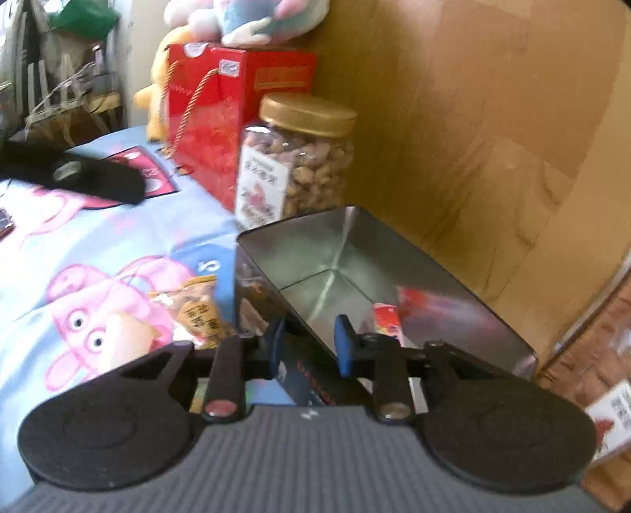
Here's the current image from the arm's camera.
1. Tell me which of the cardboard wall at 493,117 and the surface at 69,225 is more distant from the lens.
surface at 69,225
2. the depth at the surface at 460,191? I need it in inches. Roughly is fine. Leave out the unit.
10
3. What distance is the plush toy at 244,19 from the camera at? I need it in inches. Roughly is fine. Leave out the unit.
9
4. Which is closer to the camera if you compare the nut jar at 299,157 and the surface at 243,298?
surface at 243,298
